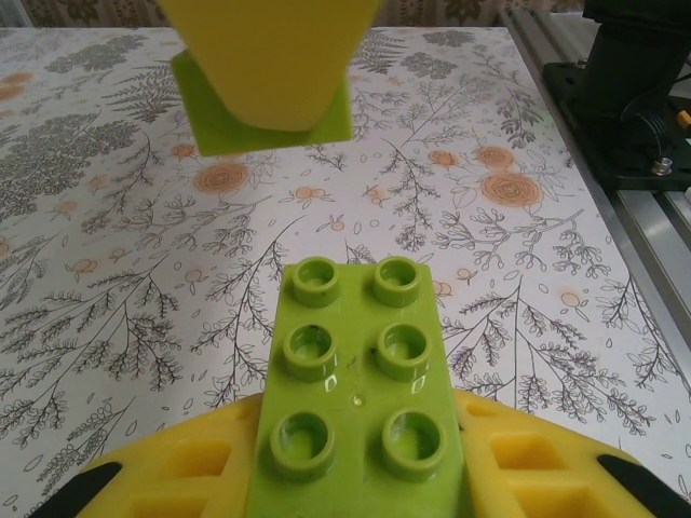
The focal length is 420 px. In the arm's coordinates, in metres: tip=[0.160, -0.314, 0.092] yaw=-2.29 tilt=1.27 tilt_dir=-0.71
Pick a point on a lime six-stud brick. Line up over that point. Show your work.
Lime six-stud brick: at (356, 356)
Spot straight below the gripper: (357, 413)
Offset right in the picture ≈ 0.002 m
Offset up in the picture ≈ -0.004 m
Picture right, in the arm's axes = (cos(yaw), sin(yaw)) = (cos(-2.29), sin(-2.29)) = (-0.659, -0.752)
Picture up, in the arm's axes = (-sin(yaw), cos(yaw)) = (0.752, -0.659)
Move = offset right × picture right + offset up × picture up = 0.002 × (-0.659, -0.752) + (-0.004) × (0.752, -0.659) = (-0.004, 0.001) m
Goal = tip + move = (0.160, -0.314) + (-0.004, 0.001) = (0.156, -0.313) m
Length of the move = √((-0.004)² + 0.001²) = 0.004 m
Lined up before moving (within 0.02 m)? 0.004 < 0.02, so yes
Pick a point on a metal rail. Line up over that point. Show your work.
Metal rail: at (648, 248)
Spot straight below the gripper: (357, 413)
Offset right in the picture ≈ 0.167 m
Offset up in the picture ≈ 0.133 m
Picture right, in the arm's axes = (cos(yaw), sin(yaw)) = (cos(-2.29), sin(-2.29)) = (-0.659, -0.752)
Picture up, in the arm's axes = (-sin(yaw), cos(yaw)) = (0.752, -0.659)
Move = offset right × picture right + offset up × picture up = 0.167 × (-0.659, -0.752) + 0.133 × (0.752, -0.659) = (-0.010, -0.213) m
Goal = tip + move = (0.160, -0.314) + (-0.010, -0.213) = (0.150, -0.527) m
Length of the move = √((-0.010)² + (-0.213)²) = 0.213 m
Lined up before moving (within 0.02 m)? 0.213 ≥ 0.02, so no
